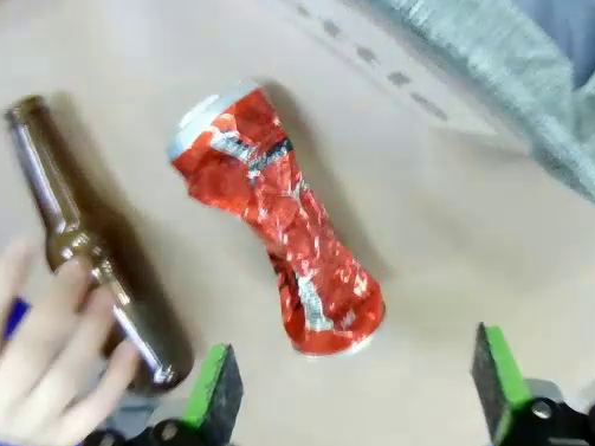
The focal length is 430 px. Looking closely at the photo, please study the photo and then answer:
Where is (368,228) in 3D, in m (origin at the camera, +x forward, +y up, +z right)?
(0.216, -0.003, 0.036)

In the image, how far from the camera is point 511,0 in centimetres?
14.5

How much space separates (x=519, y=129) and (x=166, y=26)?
16.2cm

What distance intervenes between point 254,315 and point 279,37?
0.542 ft

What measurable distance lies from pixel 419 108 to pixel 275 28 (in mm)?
72

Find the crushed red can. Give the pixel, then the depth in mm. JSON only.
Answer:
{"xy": [275, 221], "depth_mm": 171}

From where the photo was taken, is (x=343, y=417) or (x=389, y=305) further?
(x=343, y=417)

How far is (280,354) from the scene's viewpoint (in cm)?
27.5

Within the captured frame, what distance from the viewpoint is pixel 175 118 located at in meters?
0.208

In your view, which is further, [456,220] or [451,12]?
[456,220]

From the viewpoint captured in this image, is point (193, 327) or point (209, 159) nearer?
point (209, 159)

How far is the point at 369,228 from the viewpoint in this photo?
0.216 m

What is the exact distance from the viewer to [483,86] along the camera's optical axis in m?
0.094

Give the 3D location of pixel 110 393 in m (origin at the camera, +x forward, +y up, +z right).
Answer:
(0.215, -0.097, -0.106)

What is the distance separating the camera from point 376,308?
19.6cm

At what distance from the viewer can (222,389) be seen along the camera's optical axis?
11.9 centimetres

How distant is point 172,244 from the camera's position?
249mm

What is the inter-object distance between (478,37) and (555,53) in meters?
0.035
